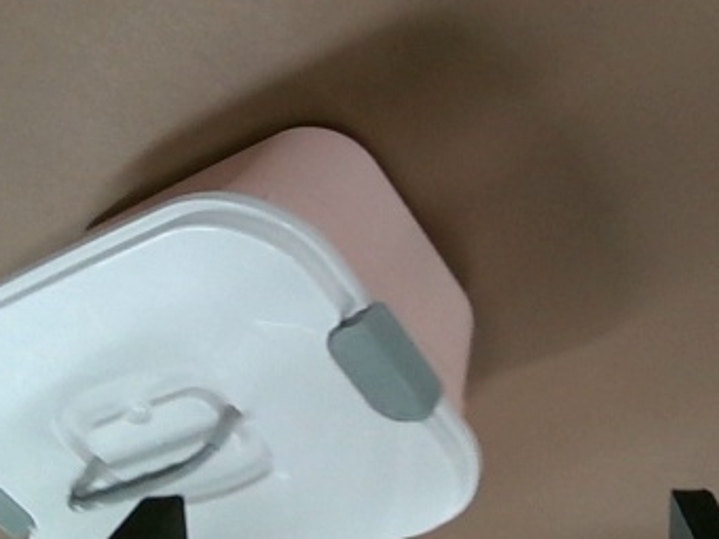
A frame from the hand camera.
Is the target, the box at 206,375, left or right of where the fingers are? left
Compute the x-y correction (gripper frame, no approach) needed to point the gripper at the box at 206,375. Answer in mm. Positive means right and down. -130, 56
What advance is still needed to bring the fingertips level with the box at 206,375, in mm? 257
